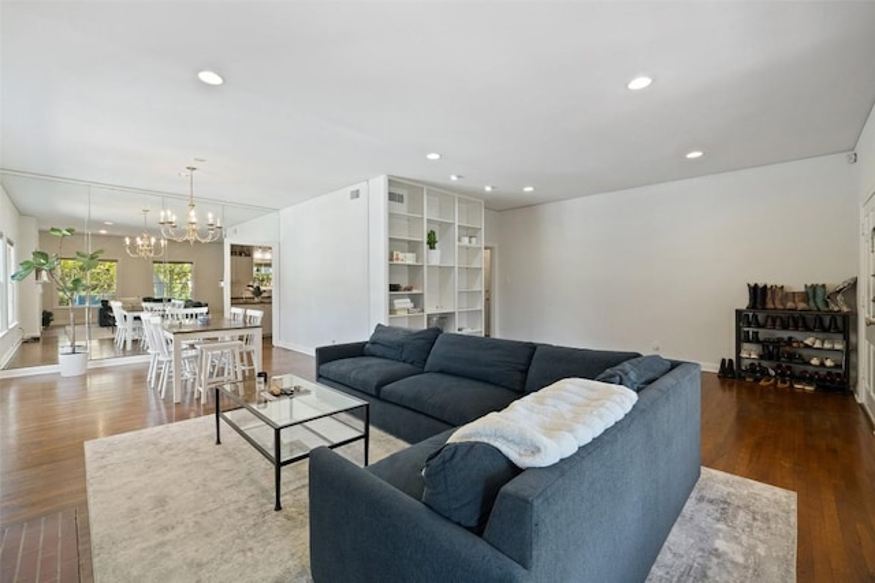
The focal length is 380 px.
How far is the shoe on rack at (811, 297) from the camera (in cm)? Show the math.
Endpoints: (810, 284), (812, 310)
Real span: about 31.1 cm
Span in the image = sqrt((812 - 810)^2 + (310 - 284)^2) = 26 px
Distance from the camera = focal length * real span / span in the image = 380 * 31.1 / 26 = 454.5 cm
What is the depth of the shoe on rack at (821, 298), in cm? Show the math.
Endpoints: (819, 283), (823, 310)
Real span: about 31.6 cm
Span in the image = sqrt((823 - 819)^2 + (310 - 283)^2) = 27 px
Distance from the camera = focal length * real span / span in the image = 380 * 31.6 / 27 = 444.7 cm
